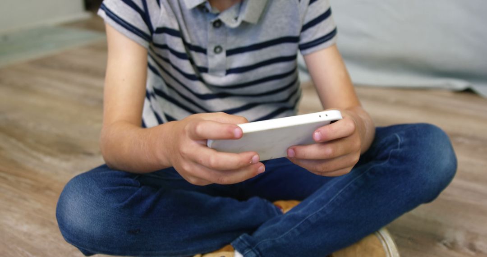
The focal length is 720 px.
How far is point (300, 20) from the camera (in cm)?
110.1
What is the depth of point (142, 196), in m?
1.018
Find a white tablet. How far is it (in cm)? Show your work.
Pixel: (276, 134)
Opposite edges: (208, 146), (341, 117)
Span in the image = √((341 - 208)² + (146 - 117)²) = 136 px
Real span ≈ 16.0 cm
Depth = focal length · real span / span in the image = 720 · 16.0 / 136 = 84.7 cm
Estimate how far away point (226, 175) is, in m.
0.846
